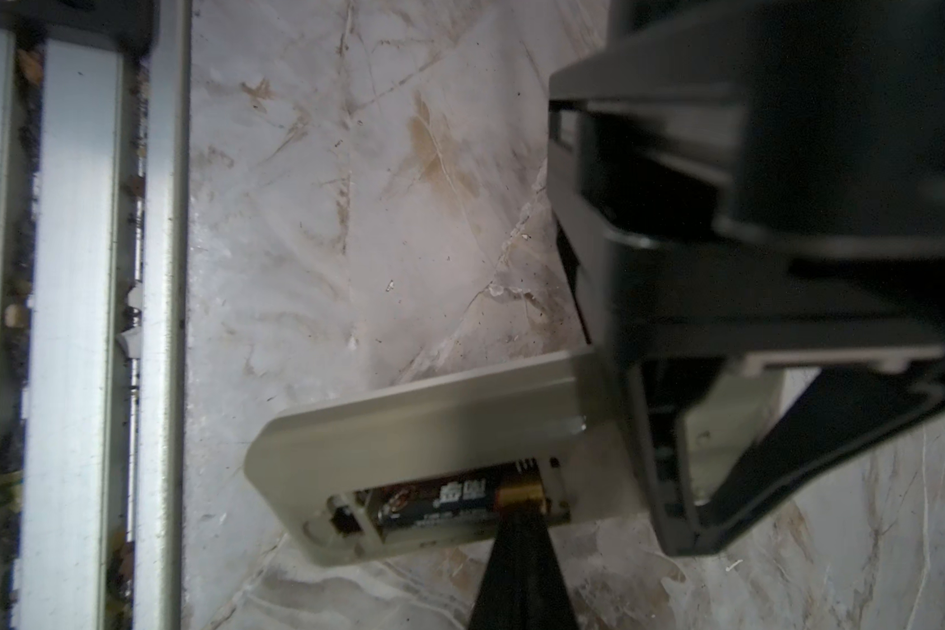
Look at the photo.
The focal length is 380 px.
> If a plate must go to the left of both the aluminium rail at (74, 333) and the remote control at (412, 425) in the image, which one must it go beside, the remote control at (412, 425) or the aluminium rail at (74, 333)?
the aluminium rail
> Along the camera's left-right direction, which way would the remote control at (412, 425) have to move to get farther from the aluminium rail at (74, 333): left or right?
right
